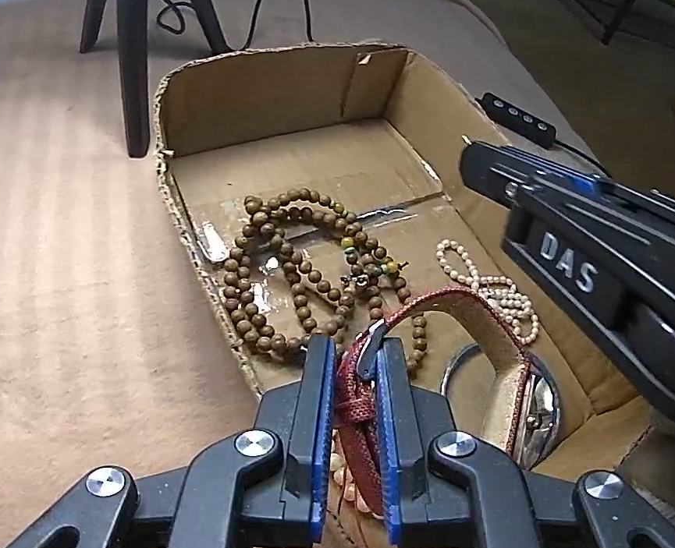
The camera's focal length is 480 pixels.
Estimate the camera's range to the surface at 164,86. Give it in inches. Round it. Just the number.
8
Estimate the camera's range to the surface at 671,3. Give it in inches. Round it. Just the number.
53
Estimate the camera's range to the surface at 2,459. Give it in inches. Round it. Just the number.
6
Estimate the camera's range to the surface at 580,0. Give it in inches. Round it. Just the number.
61
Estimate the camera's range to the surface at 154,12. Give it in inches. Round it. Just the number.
14
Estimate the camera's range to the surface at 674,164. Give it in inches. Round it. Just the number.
42
